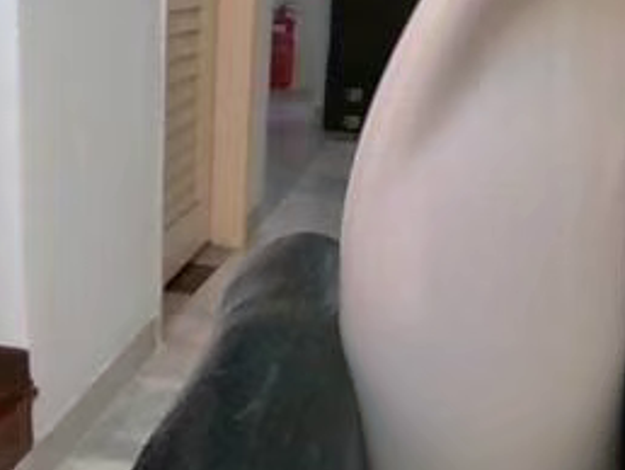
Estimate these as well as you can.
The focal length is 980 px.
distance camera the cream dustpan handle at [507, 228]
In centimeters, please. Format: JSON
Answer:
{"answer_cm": 6.3}
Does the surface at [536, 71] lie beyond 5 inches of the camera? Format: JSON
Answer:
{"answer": false}
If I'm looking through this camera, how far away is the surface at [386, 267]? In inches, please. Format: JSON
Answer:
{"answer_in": 2.6}
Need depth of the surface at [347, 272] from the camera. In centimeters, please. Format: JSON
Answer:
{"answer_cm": 6.9}
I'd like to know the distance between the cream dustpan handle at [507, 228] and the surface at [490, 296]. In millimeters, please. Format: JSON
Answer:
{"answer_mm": 5}
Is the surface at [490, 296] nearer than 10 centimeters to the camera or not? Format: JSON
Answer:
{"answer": true}
